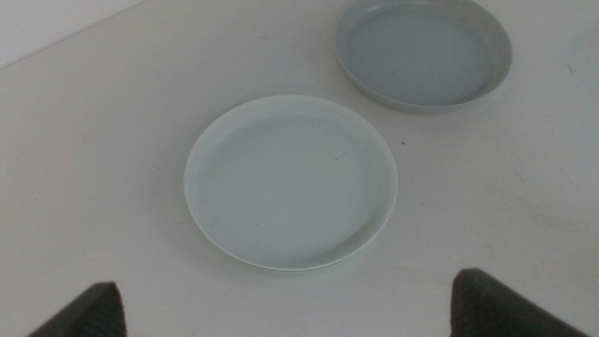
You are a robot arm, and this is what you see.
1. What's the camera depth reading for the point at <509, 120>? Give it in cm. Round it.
58 centimeters
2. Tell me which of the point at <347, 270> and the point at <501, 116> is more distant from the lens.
the point at <501, 116>
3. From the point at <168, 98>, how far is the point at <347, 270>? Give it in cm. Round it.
28 centimeters
